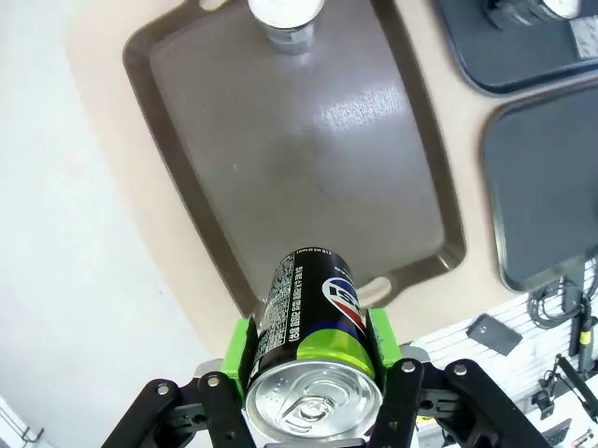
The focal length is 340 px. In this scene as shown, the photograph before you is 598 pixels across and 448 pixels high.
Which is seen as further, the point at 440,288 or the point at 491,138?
the point at 440,288

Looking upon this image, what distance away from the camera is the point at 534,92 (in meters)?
0.316

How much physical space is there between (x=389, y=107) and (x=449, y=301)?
0.267m

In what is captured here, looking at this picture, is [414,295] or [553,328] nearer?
[414,295]

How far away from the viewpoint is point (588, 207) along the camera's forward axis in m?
0.363

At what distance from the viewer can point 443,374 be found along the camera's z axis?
0.094m

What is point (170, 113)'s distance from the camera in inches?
13.68

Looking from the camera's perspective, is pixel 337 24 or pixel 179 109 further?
pixel 179 109

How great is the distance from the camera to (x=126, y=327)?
852 millimetres

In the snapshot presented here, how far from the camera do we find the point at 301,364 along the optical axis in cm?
10.0

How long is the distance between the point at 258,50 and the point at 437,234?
0.295 m

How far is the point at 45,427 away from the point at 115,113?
223.6 cm

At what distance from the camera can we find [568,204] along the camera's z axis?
36.4 centimetres

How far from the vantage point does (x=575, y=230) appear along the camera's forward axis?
0.377 meters

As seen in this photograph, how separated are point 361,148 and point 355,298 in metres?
0.235

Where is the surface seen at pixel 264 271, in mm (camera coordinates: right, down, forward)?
(-42, 53, 415)

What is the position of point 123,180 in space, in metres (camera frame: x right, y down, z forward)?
(-0.217, -0.059, 0.379)
